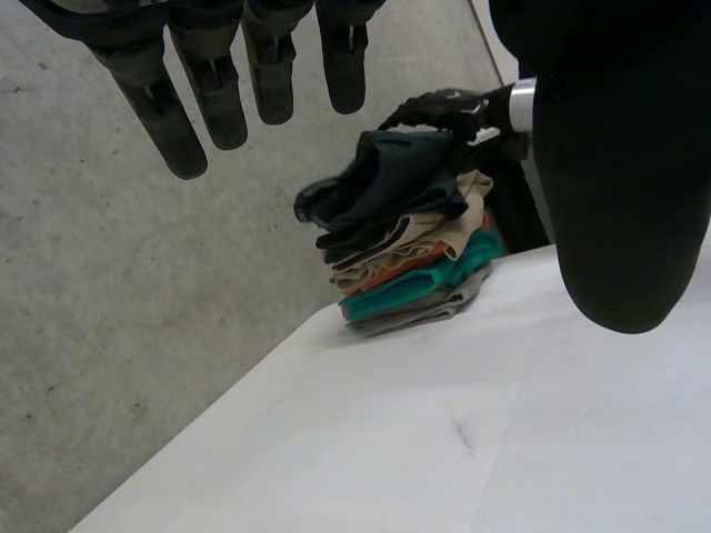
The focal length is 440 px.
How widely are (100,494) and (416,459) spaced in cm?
48.5

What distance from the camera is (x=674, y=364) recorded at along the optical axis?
1.090 ft

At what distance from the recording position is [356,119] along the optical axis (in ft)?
4.234

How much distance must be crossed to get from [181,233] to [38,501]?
0.436 metres

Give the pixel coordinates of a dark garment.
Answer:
[390,183]

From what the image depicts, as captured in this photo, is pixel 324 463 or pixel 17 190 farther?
pixel 17 190

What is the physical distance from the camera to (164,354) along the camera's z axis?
70.8 centimetres

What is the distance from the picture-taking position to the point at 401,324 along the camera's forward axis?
64.0 centimetres

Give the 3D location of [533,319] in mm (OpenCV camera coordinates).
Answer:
(201, 56, 493)

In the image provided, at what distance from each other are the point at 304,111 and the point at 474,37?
1.023 meters

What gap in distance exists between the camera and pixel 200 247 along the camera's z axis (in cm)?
80.4

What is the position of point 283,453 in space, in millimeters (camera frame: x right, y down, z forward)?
(-80, 202, 477)

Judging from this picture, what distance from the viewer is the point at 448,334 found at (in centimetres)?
55.7

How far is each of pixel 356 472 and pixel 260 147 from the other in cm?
77.1

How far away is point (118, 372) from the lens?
0.648m

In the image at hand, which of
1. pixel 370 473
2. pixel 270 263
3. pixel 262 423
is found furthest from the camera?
pixel 270 263

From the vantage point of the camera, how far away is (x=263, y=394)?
26.23 inches

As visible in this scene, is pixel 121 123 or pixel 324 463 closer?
pixel 324 463
